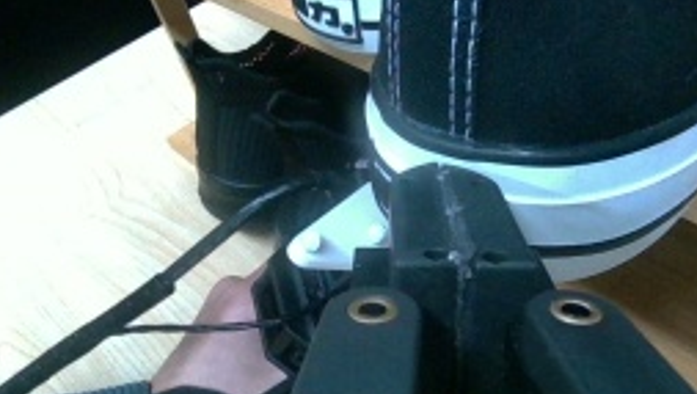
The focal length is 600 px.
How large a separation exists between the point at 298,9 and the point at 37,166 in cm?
38.9

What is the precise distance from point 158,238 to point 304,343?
227 mm

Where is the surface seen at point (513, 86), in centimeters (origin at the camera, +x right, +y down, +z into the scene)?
(3.0, -2.0, 10.5)

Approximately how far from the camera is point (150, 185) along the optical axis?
0.47 meters

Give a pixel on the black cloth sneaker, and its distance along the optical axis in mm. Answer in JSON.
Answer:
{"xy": [654, 26], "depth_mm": 118}

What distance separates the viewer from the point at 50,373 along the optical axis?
280 millimetres

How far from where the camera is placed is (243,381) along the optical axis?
26.6cm

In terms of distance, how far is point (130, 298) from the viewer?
262 millimetres

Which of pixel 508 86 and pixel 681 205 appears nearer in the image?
pixel 508 86

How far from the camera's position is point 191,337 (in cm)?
28.2

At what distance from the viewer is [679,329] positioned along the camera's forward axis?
1.014 feet

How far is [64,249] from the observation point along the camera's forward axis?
436 mm

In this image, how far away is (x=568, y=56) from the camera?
0.392 ft

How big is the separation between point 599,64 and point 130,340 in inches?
13.13

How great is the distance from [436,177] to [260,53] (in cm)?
30.4

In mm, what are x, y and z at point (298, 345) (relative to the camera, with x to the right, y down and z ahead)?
(-19, 59, 241)

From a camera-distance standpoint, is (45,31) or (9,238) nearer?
(9,238)

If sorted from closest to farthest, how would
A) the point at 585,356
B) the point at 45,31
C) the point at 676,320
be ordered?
the point at 585,356 < the point at 676,320 < the point at 45,31
